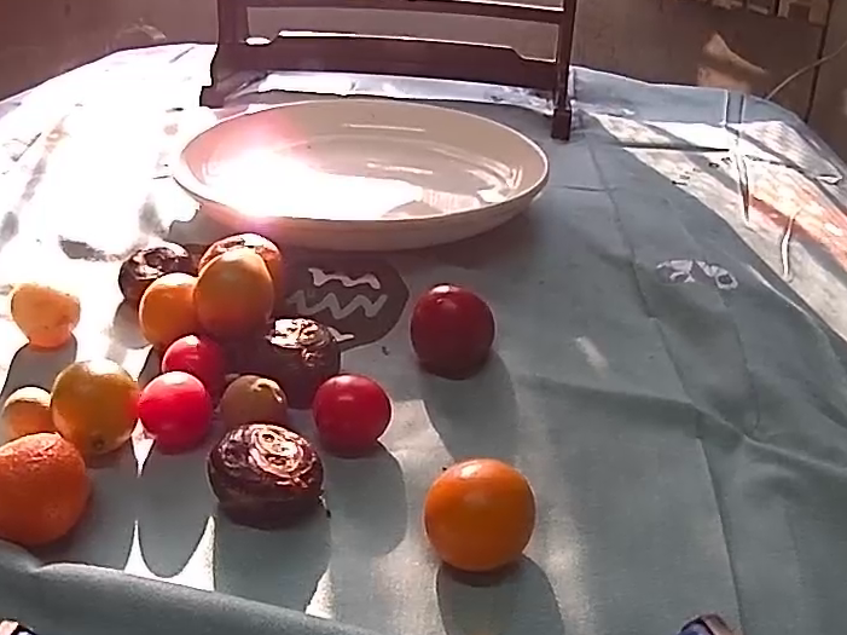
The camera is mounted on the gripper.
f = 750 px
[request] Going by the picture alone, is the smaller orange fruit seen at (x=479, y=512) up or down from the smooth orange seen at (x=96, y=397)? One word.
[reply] down
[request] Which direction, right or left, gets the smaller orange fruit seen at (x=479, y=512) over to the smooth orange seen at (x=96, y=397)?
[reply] left
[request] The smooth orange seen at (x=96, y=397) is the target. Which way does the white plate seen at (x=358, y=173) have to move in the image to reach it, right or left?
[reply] left
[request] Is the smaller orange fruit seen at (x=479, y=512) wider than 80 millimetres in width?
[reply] no
